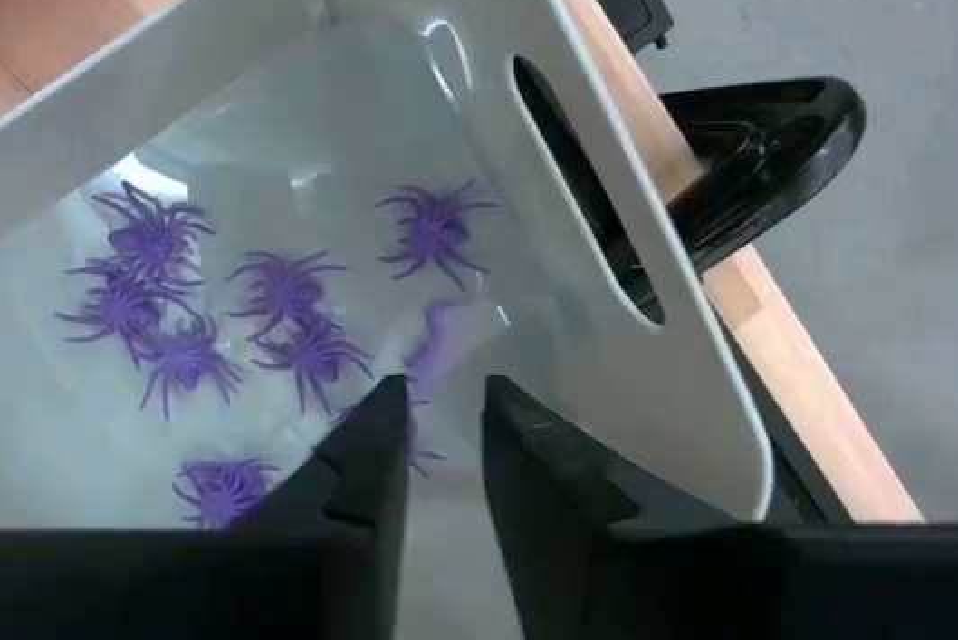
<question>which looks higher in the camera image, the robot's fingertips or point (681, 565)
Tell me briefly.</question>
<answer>In the camera image, the robot's fingertips appear higher than point (681, 565).</answer>
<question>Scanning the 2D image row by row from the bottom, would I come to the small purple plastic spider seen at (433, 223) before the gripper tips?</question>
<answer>No.</answer>
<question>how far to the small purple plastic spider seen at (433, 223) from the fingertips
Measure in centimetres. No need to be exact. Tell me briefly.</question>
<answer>Approximately 7 centimeters.</answer>
